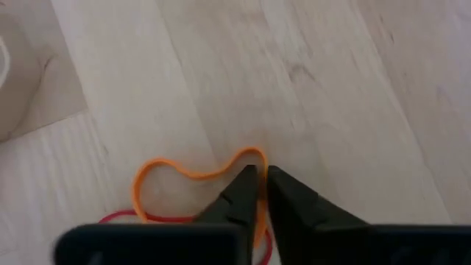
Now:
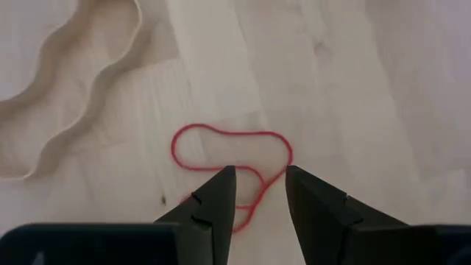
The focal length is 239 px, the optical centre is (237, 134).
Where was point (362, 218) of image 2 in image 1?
on the gripper
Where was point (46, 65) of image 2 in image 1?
out of view
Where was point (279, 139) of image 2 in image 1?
hidden
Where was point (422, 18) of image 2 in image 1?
out of view
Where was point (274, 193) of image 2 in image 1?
out of view
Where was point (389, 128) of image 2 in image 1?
[409, 170]
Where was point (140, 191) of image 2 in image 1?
out of view
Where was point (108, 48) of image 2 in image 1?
out of view
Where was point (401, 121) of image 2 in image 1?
[427, 158]
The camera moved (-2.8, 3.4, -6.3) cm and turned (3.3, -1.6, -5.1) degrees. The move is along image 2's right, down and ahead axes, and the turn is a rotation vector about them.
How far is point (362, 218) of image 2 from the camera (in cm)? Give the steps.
Same point in image 1: it moves with the camera, so can't triangulate
Depth by eye ≈ 6.0 cm
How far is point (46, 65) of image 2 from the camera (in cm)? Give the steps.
Same point in image 1: out of view, so can't triangulate
Depth by eye ≈ 16.3 cm
